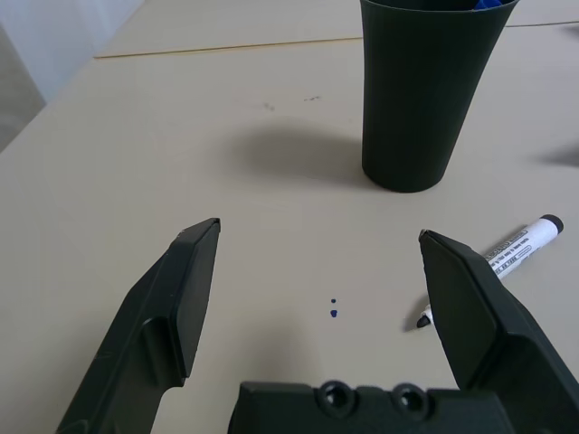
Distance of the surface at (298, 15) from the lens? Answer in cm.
56.1 cm
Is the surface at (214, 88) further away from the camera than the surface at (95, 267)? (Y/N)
Y
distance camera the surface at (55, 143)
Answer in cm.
34.7 cm
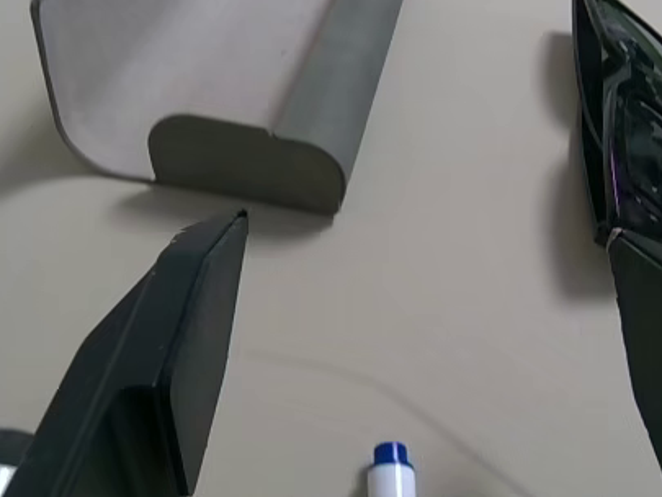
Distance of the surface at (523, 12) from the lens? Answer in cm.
28.8 cm
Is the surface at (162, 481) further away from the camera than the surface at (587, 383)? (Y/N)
N
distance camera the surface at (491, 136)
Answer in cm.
22.8 cm
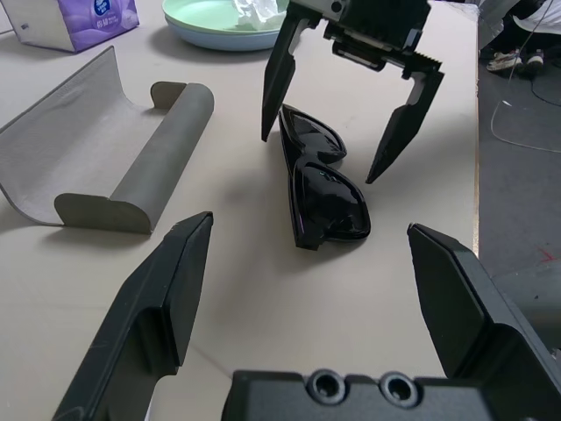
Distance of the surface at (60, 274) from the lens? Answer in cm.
19.6 cm
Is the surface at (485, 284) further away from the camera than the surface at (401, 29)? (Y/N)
N
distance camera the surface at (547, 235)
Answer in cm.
114.9 cm
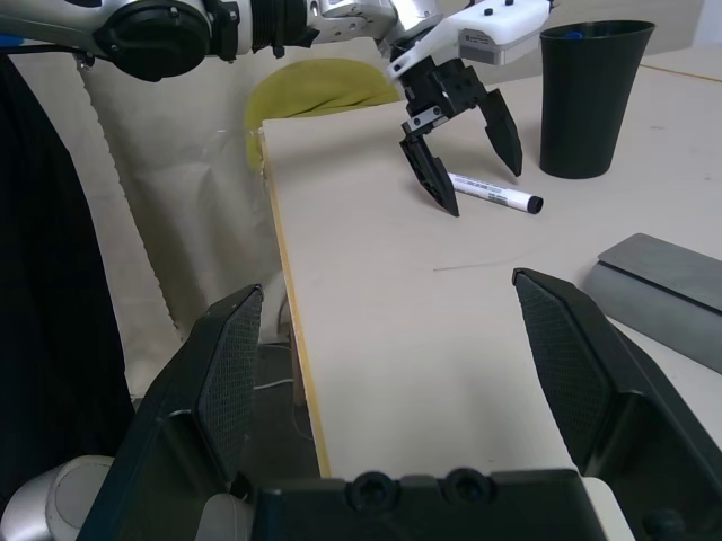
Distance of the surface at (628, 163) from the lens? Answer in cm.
39.6 cm
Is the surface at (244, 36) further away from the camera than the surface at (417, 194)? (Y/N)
N
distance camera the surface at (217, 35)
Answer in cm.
31.9 cm
